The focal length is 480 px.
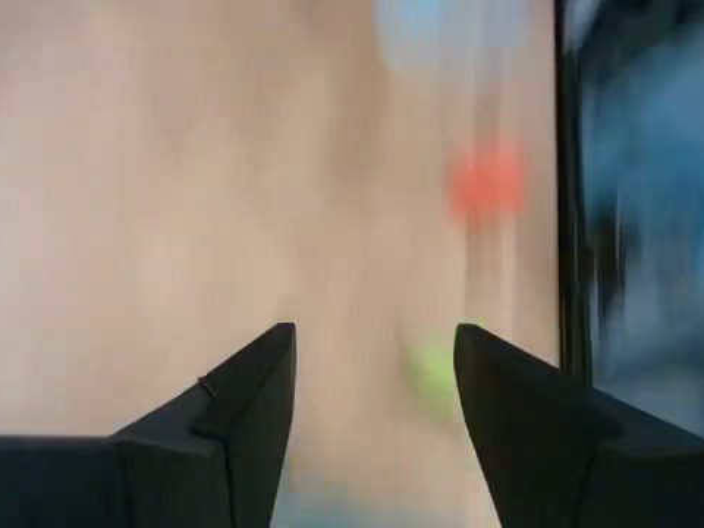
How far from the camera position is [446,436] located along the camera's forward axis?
349 millimetres

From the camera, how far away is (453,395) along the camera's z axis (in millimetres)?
362

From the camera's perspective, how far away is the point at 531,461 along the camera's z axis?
0.240ft

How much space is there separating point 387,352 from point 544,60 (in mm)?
384

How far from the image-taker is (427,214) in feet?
1.340

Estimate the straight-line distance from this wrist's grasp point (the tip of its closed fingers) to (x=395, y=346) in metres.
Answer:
0.253

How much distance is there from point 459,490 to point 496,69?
40.2cm

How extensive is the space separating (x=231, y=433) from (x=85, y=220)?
29.8 cm

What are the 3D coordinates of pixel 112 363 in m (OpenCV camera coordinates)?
(-0.149, 0.062, 0.286)

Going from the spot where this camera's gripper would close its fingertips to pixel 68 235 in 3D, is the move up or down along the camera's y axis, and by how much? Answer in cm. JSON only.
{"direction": "up", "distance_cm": 3.9}

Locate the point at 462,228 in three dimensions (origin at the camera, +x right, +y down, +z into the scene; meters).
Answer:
(0.095, -0.031, 0.417)

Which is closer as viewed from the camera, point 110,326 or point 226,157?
point 110,326

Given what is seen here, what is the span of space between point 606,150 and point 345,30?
0.968 feet

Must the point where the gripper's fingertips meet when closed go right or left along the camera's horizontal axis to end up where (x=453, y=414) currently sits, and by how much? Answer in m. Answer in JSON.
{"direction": "right", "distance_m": 0.071}

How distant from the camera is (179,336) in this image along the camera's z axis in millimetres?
306

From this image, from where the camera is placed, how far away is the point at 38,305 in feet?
0.926

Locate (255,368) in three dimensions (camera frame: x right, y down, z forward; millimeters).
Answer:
(-17, 18, 81)

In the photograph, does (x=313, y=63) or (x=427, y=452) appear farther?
(x=313, y=63)

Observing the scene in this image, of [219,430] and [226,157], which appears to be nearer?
[219,430]

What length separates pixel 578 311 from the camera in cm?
42.3

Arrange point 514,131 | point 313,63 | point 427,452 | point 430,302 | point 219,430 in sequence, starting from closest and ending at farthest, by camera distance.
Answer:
1. point 219,430
2. point 427,452
3. point 430,302
4. point 313,63
5. point 514,131

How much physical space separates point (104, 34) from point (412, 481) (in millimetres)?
405

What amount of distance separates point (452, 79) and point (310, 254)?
0.244 metres

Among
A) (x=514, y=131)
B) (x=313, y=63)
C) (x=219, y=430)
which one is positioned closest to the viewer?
(x=219, y=430)

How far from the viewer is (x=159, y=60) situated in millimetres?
366

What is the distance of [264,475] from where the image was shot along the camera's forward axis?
84mm

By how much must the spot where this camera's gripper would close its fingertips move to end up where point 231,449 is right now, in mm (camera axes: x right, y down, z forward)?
(-21, 5, -46)
